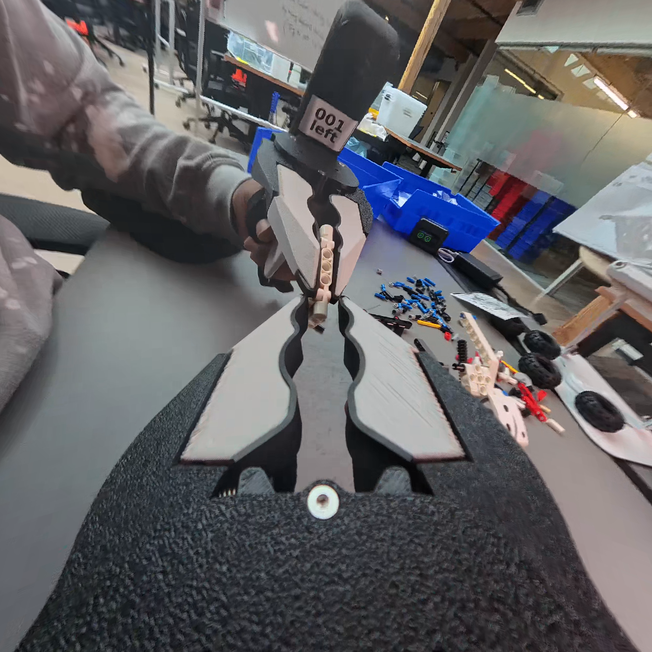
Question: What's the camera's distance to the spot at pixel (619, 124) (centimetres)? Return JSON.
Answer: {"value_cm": 316.7}

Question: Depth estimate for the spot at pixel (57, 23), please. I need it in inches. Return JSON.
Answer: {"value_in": 9.7}

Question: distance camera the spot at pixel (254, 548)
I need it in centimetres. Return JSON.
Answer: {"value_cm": 4.6}

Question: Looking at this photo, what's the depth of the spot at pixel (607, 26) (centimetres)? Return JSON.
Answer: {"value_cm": 322.7}

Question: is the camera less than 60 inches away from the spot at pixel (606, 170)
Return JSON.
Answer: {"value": false}

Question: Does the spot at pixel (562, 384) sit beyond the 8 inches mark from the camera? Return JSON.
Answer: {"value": true}

